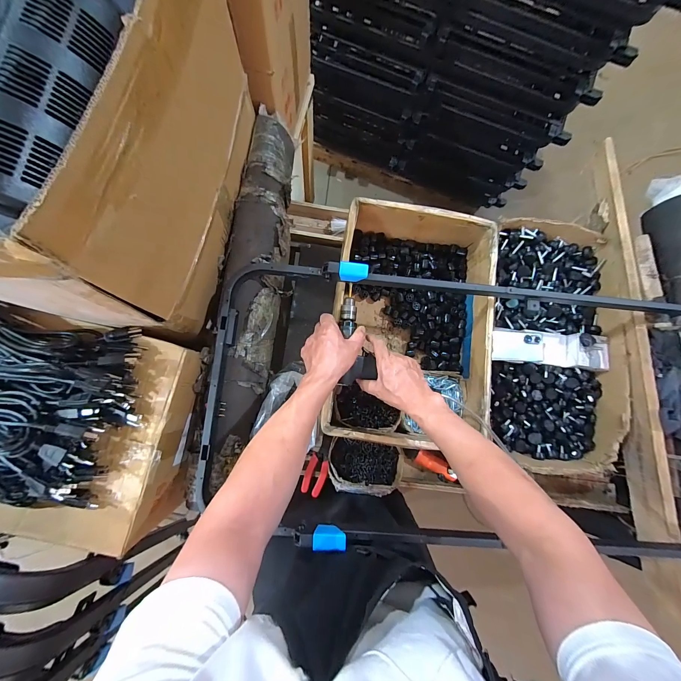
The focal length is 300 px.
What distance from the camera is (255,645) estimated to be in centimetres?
24.5

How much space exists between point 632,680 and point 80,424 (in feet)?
2.150

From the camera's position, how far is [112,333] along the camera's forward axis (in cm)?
50.4

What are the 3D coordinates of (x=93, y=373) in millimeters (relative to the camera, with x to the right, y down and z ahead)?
(-379, 51, 459)

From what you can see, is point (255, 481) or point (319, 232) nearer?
point (255, 481)

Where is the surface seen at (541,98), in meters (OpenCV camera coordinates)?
(0.671, -0.807, 0.999)

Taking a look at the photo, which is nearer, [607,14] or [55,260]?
[55,260]

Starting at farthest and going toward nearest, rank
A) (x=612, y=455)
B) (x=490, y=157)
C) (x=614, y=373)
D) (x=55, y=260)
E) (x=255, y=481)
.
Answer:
(x=490, y=157), (x=614, y=373), (x=612, y=455), (x=255, y=481), (x=55, y=260)

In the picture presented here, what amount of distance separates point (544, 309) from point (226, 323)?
0.787 m

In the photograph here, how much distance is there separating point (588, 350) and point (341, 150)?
1.445 m

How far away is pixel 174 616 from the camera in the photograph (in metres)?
0.261

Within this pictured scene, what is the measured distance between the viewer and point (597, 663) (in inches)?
9.47

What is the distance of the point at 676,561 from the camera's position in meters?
0.621

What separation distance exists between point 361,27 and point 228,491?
4.862 feet

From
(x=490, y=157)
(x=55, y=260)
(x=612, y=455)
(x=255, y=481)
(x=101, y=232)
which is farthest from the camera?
(x=490, y=157)

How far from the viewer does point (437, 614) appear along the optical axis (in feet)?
1.016

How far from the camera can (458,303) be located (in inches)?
30.43

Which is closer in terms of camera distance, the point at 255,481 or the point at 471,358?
the point at 255,481

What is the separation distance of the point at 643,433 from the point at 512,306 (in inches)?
15.43

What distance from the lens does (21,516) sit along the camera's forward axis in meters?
0.478

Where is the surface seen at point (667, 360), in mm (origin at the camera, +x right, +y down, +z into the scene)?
(749, 45, 685)

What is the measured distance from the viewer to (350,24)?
1.080 m

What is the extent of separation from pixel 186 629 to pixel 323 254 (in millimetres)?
778
